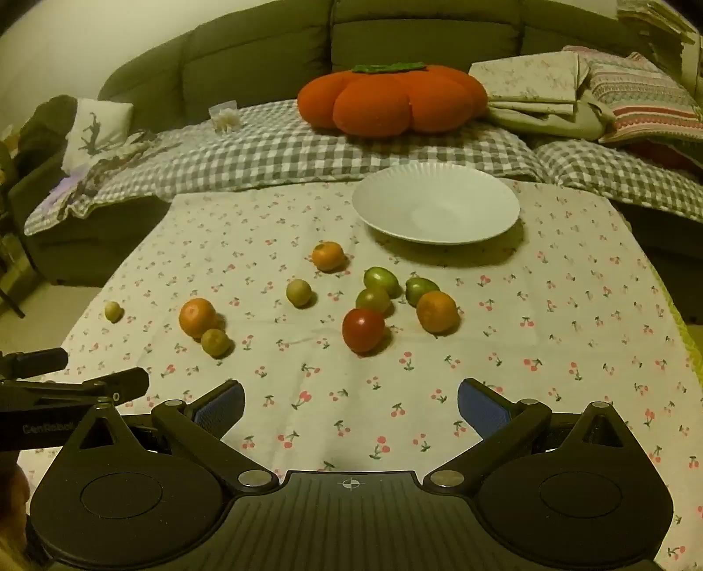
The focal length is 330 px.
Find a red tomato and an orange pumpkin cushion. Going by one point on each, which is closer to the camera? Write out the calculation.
Red tomato: pixel (362, 326), depth ≈ 27.5 cm
Orange pumpkin cushion: pixel (374, 102), depth ≈ 44.6 cm
Depths: 27.5 < 44.6
Answer: red tomato
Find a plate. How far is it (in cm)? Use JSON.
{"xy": [428, 203], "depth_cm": 43.9}
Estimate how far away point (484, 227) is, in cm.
36.7
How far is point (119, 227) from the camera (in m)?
0.69
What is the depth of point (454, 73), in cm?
48.4
